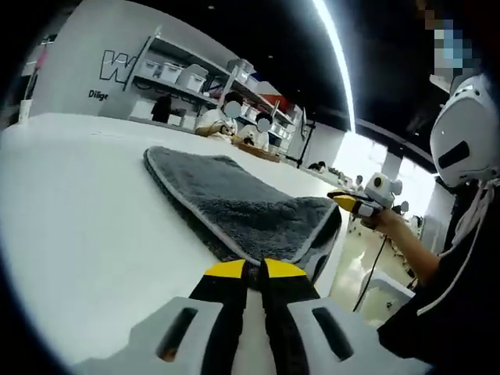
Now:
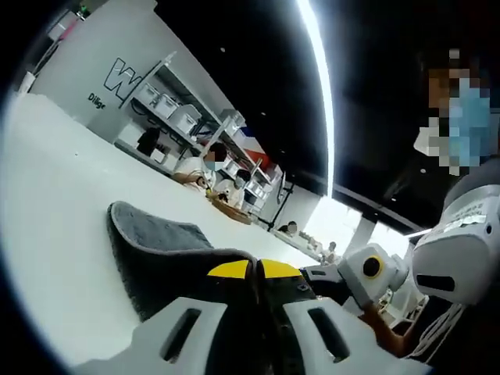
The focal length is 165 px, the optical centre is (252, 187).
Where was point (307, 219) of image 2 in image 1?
[334, 154]
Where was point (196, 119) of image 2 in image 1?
[204, 75]
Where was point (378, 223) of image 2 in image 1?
[404, 158]
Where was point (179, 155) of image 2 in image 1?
[196, 114]
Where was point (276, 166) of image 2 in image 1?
[295, 105]
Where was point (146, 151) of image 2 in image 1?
[162, 119]
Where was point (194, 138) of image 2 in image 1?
[206, 94]
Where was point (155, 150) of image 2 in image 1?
[171, 115]
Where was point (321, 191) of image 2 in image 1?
[344, 126]
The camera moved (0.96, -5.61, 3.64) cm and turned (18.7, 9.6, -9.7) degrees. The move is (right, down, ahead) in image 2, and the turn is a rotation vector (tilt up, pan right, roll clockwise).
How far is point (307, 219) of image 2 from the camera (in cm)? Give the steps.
Match in image 1: (334, 154)
Lens distortion: too large to triangulate
Depth by eye ≈ 570.3 cm
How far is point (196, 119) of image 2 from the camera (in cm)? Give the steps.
Match in image 1: (204, 75)
Lens distortion: too large to triangulate
Depth by eye ≈ 222.8 cm
